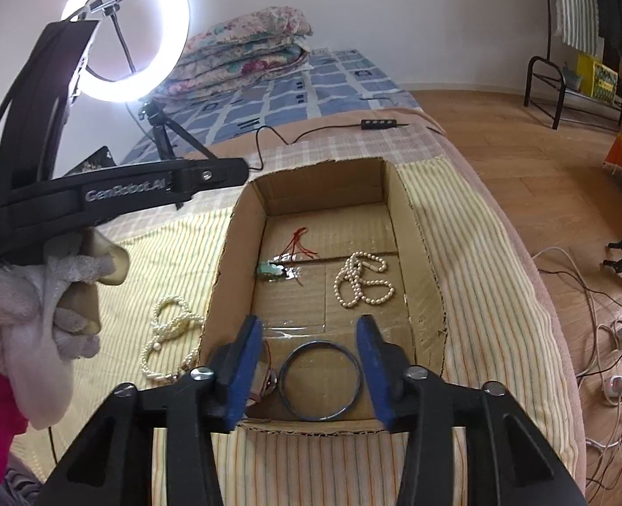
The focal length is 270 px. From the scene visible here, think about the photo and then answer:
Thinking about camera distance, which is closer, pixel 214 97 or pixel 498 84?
pixel 214 97

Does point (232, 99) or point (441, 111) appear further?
point (441, 111)

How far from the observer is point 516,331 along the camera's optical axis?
0.19 meters

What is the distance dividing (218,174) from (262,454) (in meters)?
0.22

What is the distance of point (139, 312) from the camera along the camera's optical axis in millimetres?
297

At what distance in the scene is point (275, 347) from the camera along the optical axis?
9.27 inches

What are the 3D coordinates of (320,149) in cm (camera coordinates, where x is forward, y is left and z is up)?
(44.4, -1.6, 17.9)

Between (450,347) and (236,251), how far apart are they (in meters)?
0.22

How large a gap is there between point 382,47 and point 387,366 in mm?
1690

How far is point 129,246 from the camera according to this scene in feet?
1.30

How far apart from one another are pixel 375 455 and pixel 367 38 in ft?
5.61

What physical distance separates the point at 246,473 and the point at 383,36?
177.1 centimetres

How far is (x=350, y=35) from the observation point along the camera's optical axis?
114.4 cm

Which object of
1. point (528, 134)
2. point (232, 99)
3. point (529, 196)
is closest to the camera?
point (529, 196)

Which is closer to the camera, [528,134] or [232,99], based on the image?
[232,99]

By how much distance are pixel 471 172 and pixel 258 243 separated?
0.34 m

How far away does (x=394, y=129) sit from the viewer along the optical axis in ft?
1.45

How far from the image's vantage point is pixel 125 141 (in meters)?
0.83

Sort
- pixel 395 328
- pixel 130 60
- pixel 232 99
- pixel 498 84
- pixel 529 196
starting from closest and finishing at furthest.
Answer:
pixel 395 328 < pixel 130 60 < pixel 529 196 < pixel 232 99 < pixel 498 84

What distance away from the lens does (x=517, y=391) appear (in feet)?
0.53

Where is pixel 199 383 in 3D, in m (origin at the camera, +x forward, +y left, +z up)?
(0.070, 0.034, -0.040)

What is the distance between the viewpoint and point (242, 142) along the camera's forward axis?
0.53m

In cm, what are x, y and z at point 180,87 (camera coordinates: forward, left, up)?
(90.6, 55.8, 71.0)
